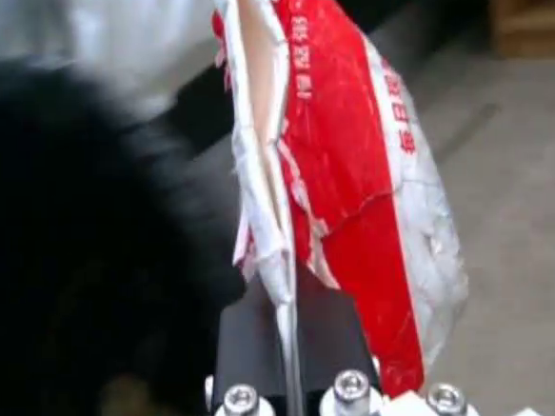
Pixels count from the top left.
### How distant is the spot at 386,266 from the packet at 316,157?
About 3.2 cm

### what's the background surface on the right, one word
Floor

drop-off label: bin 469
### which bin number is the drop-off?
The drop-off is bin 469.

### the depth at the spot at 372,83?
About 14.4 cm

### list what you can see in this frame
A crumpled red and white package, black gripper jaws with metal bolts, a blurry dark shape on the left and a bit of something wooden at the top right.

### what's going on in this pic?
A gripper with black jaws is pinching the edge of a crumpled item with printed characters on it, with a blurry dark shape off to the left.

